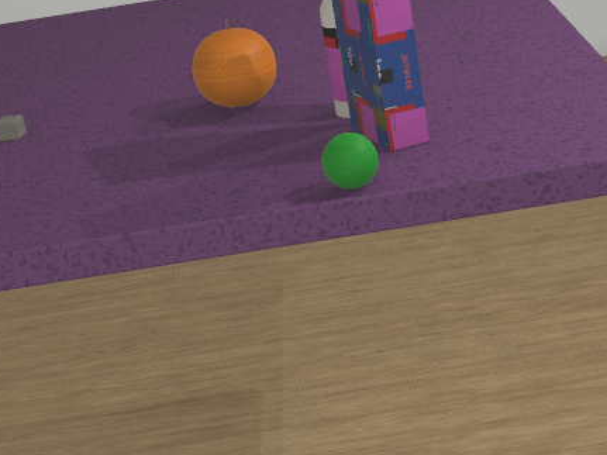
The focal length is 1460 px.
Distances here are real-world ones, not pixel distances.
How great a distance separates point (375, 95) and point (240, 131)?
0.578 ft

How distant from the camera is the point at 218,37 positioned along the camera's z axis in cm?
136.7

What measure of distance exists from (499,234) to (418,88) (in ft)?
5.950

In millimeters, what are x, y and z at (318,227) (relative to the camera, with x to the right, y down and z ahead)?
(12, 0, 1098)

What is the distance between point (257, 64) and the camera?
136.0 centimetres

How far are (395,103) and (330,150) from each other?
4.10 inches

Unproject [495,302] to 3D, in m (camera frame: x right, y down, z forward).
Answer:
(0.348, 0.135, 2.647)

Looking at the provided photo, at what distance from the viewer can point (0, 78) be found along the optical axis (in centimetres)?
169.4

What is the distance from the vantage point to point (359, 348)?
2556 mm

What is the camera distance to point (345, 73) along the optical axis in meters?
1.240

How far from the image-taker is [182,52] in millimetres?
1669

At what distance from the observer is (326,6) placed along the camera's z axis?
1274mm

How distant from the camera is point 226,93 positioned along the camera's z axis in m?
1.365

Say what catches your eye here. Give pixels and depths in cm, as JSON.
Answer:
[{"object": "box", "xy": [375, 28], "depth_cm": 115.0}, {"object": "cube", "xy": [10, 127], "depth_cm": 140.8}, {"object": "ball", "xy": [349, 161], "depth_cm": 108.6}]
